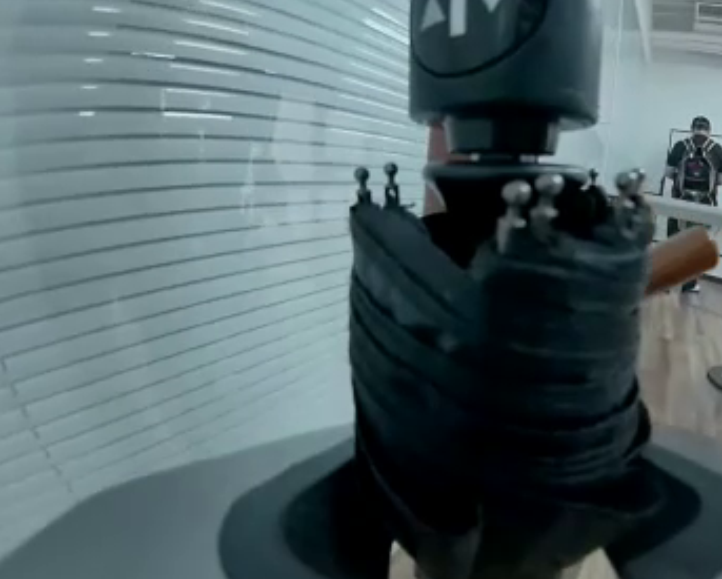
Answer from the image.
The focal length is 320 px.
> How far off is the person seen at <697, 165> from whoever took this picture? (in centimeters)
It's about 156 cm away.
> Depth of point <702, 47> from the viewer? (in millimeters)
Point <702, 47> sits about 1281 mm away.
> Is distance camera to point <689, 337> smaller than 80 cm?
No.
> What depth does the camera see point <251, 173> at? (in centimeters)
About 33 cm.
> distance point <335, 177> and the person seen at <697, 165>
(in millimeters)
roughly 3205 mm
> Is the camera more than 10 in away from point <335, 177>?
Yes.
